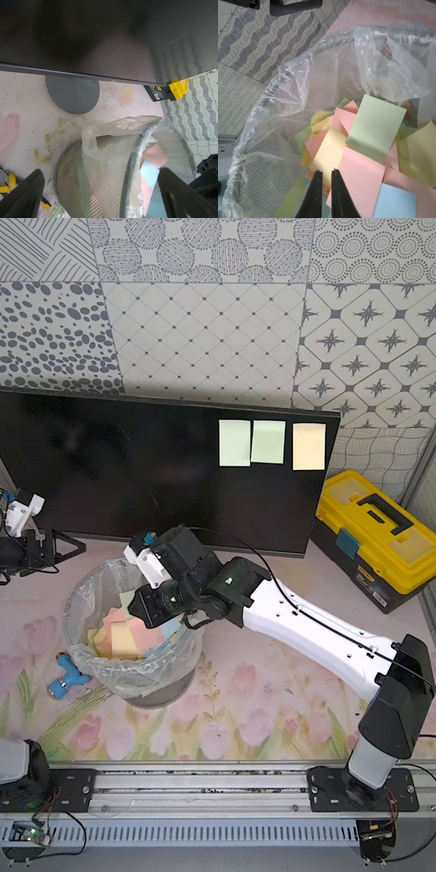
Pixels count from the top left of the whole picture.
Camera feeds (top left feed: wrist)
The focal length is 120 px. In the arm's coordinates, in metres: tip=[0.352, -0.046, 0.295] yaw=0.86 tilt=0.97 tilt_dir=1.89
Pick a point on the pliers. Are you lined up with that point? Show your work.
Pliers: pixel (3, 179)
Going straight down, the gripper lands at: (34, 158)
Offset right in the picture ≈ -0.056 m
Offset up in the picture ≈ -0.035 m
Picture right, in the arm's axes = (cos(yaw), sin(yaw)) = (cos(0.86), sin(0.86)) = (0.652, 0.758)
Picture up, in the arm's axes = (-sin(yaw), cos(yaw)) = (-0.758, 0.652)
Move = offset right × picture right + offset up × picture up = -0.056 × (0.652, 0.758) + (-0.035) × (-0.758, 0.652) = (-0.010, -0.065) m
New position = tip + move = (0.352, -0.046) + (-0.010, -0.065) = (0.342, -0.111) m
Length of the move = √((-0.010)² + (-0.065)²) = 0.066 m
Lined up (within 0.02 m)? 0.066 ≥ 0.02, so no
